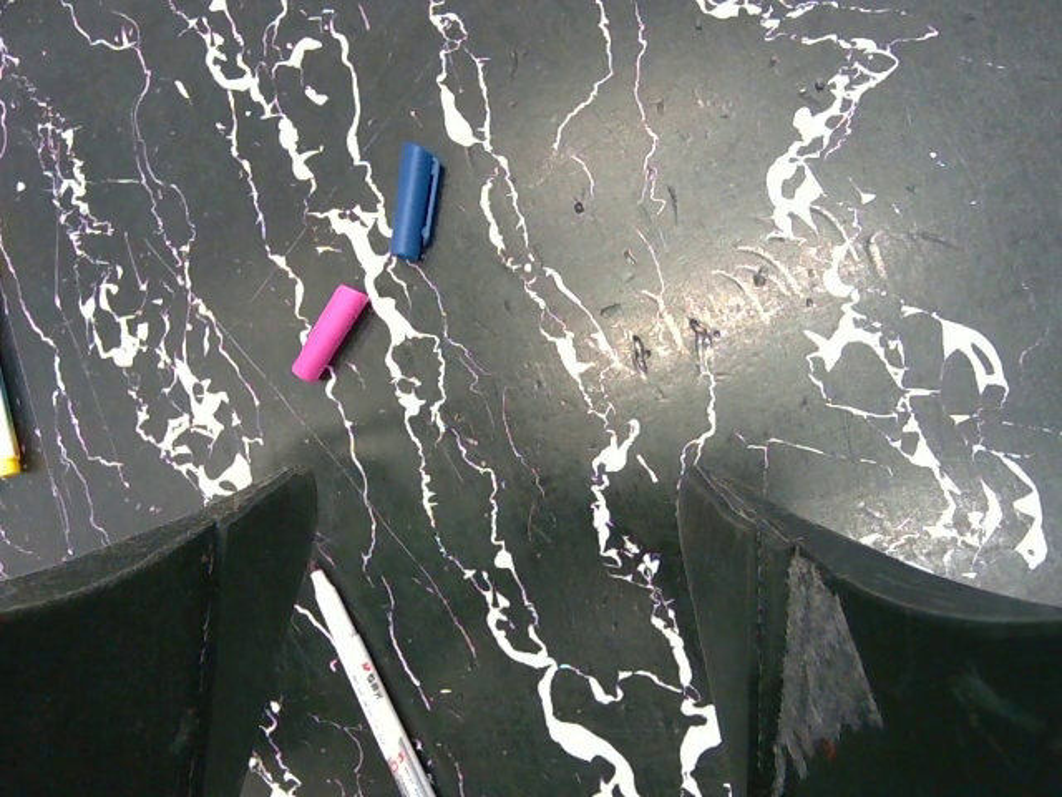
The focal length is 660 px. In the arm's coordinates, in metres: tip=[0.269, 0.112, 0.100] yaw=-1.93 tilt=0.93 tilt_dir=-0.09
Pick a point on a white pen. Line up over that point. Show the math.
White pen: pixel (359, 668)
Where the gripper would land: (585, 453)
Gap right in the picture ≈ -0.087 m
Gap up in the picture ≈ -0.084 m
Picture right, in the arm's axes = (cos(yaw), sin(yaw)) = (cos(-1.93), sin(-1.93)) = (-0.352, -0.936)
Picture up, in the arm's axes = (-sin(yaw), cos(yaw)) = (0.936, -0.352)
Move = gap right × picture right + gap up × picture up = -0.087 × (-0.352, -0.936) + (-0.084) × (0.936, -0.352) = (-0.048, 0.111) m
Target = tip + move = (0.269, 0.112) + (-0.048, 0.111) = (0.221, 0.223) m
Distance to move = √((-0.048)² + 0.111²) = 0.121 m
Already lined up (within 0.02 m)? 0.121 ≥ 0.02, so no
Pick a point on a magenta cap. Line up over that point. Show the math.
Magenta cap: pixel (349, 303)
Where the gripper would land: (585, 453)
Gap right in the picture ≈ -0.090 m
Gap up in the picture ≈ 0.056 m
Picture right, in the arm's axes = (cos(yaw), sin(yaw)) = (cos(-1.93), sin(-1.93)) = (-0.352, -0.936)
Picture up, in the arm's axes = (-sin(yaw), cos(yaw)) = (0.936, -0.352)
Move = gap right × picture right + gap up × picture up = -0.090 × (-0.352, -0.936) + 0.056 × (0.936, -0.352) = (0.084, 0.065) m
Target = tip + move = (0.269, 0.112) + (0.084, 0.065) = (0.353, 0.177) m
Distance to move = √(0.084² + 0.065²) = 0.106 m
Already lined up (within 0.02 m)? 0.106 ≥ 0.02, so no
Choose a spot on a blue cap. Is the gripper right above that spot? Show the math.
Blue cap: pixel (422, 170)
Where the gripper would land: (585, 453)
Gap right in the picture ≈ -0.059 m
Gap up in the picture ≈ 0.104 m
Picture right, in the arm's axes = (cos(yaw), sin(yaw)) = (cos(-1.93), sin(-1.93)) = (-0.352, -0.936)
Picture up, in the arm's axes = (-sin(yaw), cos(yaw)) = (0.936, -0.352)
Move = gap right × picture right + gap up × picture up = -0.059 × (-0.352, -0.936) + 0.104 × (0.936, -0.352) = (0.118, 0.019) m
Target = tip + move = (0.269, 0.112) + (0.118, 0.019) = (0.387, 0.131) m
Distance to move = √(0.118² + 0.019²) = 0.120 m
Lined up (within 0.02 m)? 0.120 ≥ 0.02, so no
